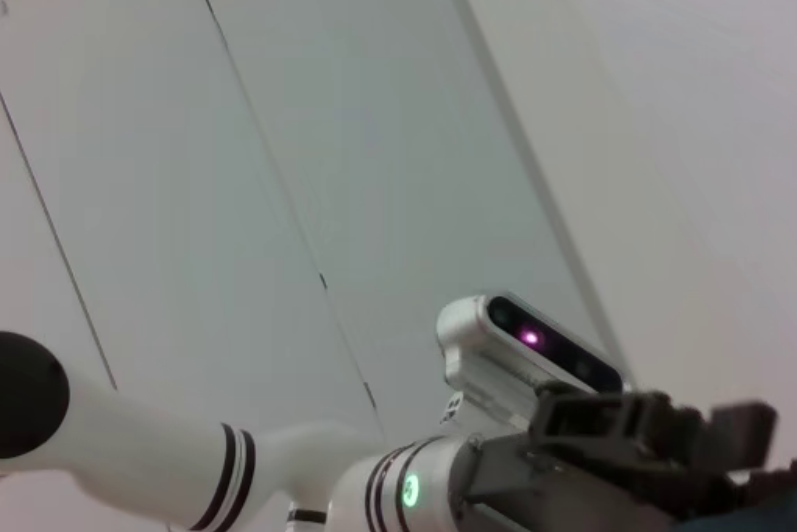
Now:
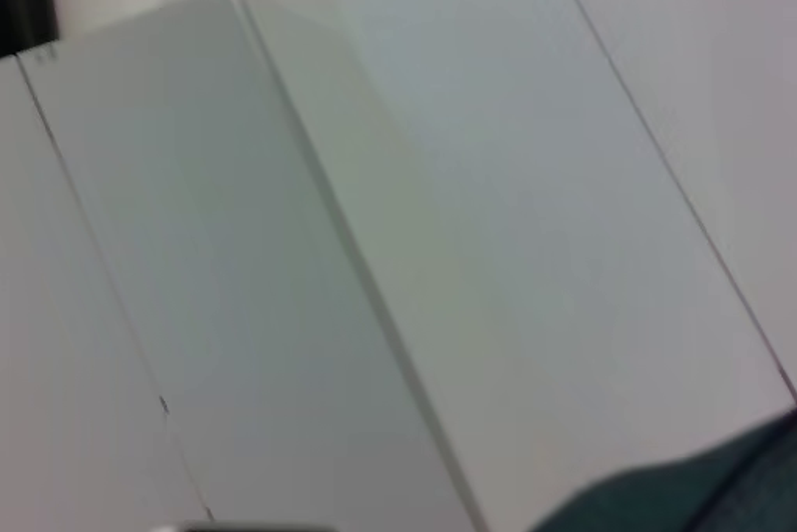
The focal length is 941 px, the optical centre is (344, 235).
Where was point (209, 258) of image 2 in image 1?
[365, 133]
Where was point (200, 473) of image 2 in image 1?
[354, 344]
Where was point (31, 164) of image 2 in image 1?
[193, 36]
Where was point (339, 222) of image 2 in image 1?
[499, 97]
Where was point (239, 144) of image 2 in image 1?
[397, 15]
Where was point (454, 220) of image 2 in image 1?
[627, 97]
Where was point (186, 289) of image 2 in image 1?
[341, 164]
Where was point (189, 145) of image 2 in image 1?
[346, 17]
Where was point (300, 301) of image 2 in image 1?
[456, 179]
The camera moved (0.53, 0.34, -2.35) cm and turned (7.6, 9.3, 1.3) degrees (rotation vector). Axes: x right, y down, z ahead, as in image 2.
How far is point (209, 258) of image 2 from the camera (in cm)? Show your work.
In image 1: (365, 133)
Lens distortion: small
Corrected for the turn = (365, 133) rotated by (-7.6, -9.3, -1.3) degrees = (211, 259)
Shift in x = 211 - 209 = 2 px, too small to triangulate
Depth by eye ~ 148.0 cm
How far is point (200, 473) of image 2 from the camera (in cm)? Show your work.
In image 1: (354, 344)
Lens distortion: small
Corrected for the turn = (354, 344) rotated by (-7.6, -9.3, -1.3) degrees = (202, 477)
Shift in y = 477 - 473 = 4 px, too small to triangulate
Depth by eye ~ 140.0 cm
